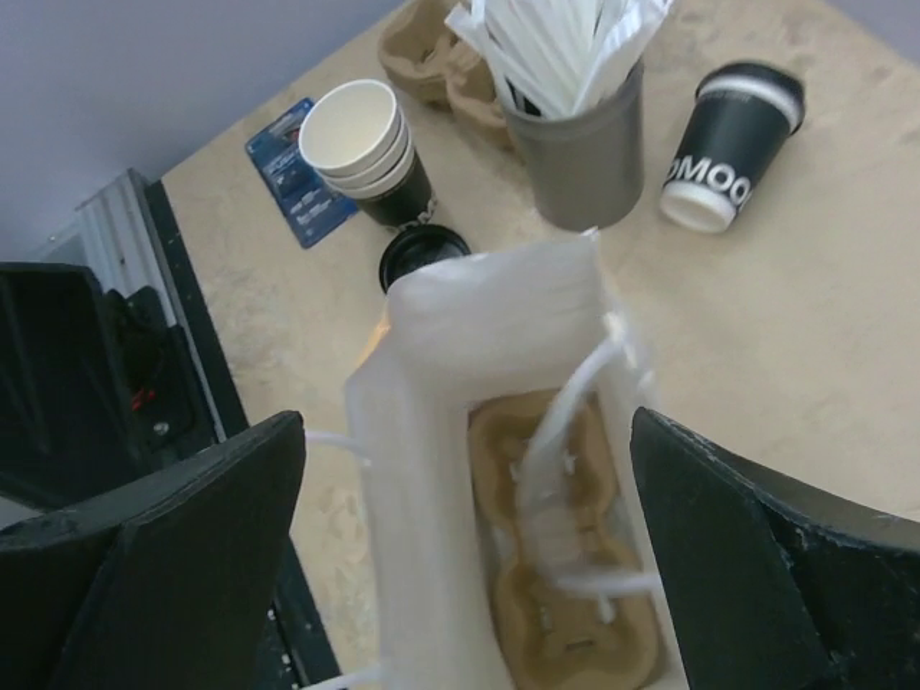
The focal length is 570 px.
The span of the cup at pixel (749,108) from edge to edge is 7 cm.
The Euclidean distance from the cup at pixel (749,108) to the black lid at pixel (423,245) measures 31 cm.
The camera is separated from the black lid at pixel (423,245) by 56 cm.
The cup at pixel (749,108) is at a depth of 44 cm.
